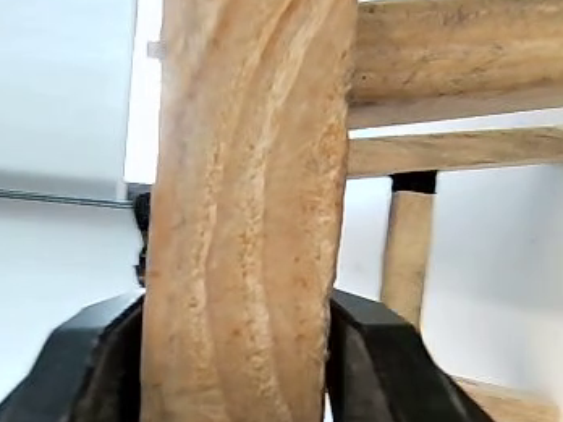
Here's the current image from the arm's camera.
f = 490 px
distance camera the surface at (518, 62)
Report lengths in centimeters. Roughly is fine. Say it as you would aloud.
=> ten centimetres
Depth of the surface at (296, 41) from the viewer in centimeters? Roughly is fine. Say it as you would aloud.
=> eight centimetres
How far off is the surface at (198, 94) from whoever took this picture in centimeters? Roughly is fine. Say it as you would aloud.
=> eight centimetres
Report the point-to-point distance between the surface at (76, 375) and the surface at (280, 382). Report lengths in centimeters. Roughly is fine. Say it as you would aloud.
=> three centimetres
